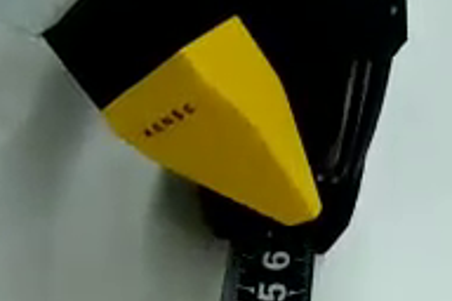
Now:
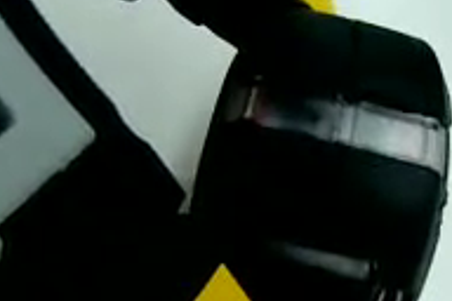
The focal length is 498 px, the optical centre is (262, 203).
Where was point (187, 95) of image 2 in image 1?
out of view
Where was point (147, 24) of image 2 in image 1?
out of view
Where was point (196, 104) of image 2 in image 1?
hidden
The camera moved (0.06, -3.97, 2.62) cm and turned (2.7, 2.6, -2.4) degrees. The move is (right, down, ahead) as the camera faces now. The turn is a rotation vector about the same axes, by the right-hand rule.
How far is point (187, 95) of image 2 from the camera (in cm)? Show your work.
Match in image 1: out of view, so can't triangulate
Depth ≈ 19.2 cm
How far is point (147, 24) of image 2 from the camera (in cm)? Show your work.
Match in image 1: out of view, so can't triangulate
Depth ≈ 21.5 cm
